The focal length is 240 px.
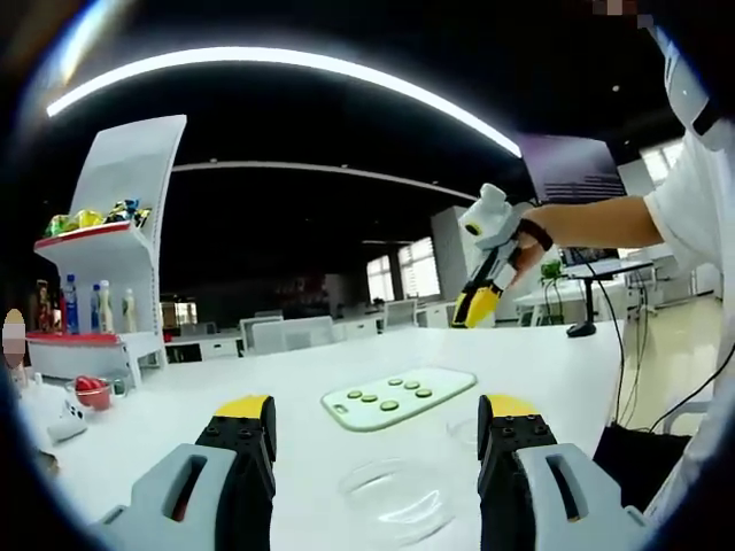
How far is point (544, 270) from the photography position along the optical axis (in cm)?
233.8

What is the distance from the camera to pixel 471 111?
72.86 inches

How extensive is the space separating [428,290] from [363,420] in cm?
531.7

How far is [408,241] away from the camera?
5.60m

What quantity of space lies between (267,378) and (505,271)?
0.67 m

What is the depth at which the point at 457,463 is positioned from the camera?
19.3 cm

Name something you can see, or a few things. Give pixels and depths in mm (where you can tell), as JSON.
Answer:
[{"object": "clear petri dish", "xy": [396, 502]}, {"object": "red bowl", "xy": [90, 389]}, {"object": "white shelf", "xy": [109, 264]}, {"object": "board", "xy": [345, 411], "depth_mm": 370}]

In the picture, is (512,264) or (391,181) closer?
(512,264)

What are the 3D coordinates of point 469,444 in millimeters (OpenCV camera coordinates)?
(111, 195, 223)

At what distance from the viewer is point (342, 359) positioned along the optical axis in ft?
2.64

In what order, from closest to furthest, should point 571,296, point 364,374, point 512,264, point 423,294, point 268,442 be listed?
point 268,442 → point 512,264 → point 364,374 → point 571,296 → point 423,294

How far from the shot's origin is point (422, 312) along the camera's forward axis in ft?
10.71

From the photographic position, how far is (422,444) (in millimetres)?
247

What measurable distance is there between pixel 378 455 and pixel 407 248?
5.58 metres

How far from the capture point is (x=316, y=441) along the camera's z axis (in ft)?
0.91

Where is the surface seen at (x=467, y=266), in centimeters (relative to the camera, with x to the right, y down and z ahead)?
(178.0, -24.4, 442.0)

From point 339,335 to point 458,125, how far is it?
293.1cm

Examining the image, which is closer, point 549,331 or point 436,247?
point 549,331
